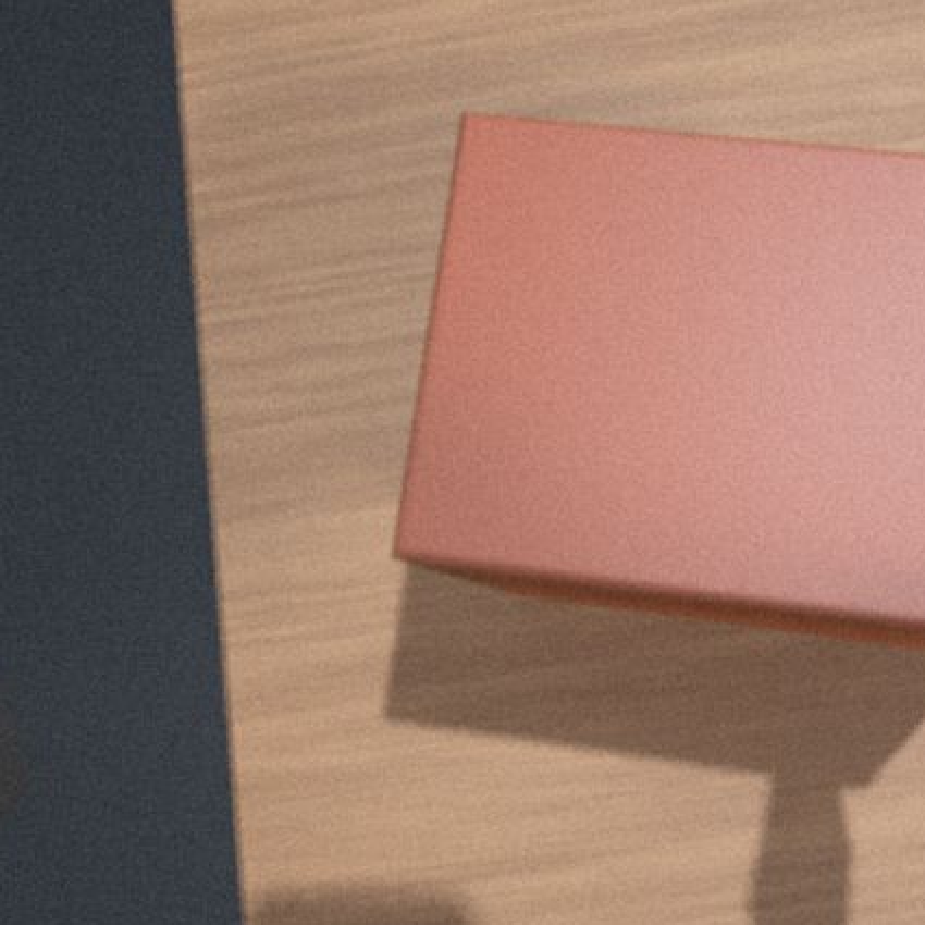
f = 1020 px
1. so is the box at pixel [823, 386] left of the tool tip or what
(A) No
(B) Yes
A
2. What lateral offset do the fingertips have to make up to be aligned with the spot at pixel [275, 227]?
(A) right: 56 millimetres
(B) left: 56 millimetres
B
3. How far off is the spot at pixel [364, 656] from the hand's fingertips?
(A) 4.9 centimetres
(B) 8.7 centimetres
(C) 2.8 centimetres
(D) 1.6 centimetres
B
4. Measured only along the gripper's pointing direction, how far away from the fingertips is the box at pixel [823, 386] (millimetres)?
17 millimetres
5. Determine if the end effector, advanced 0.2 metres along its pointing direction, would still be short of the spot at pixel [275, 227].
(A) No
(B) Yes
A
